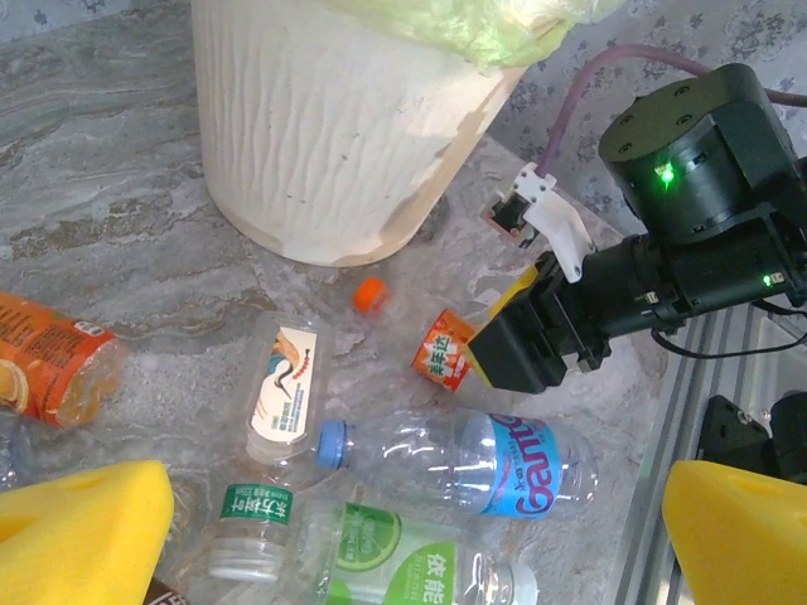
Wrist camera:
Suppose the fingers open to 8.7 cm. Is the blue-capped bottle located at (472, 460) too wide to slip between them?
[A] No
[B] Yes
[A]
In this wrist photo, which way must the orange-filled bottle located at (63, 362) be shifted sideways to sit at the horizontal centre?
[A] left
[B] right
[B]
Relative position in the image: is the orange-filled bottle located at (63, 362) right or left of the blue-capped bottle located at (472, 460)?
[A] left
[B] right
[A]
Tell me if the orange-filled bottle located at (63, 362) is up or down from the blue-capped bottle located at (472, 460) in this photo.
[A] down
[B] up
[B]
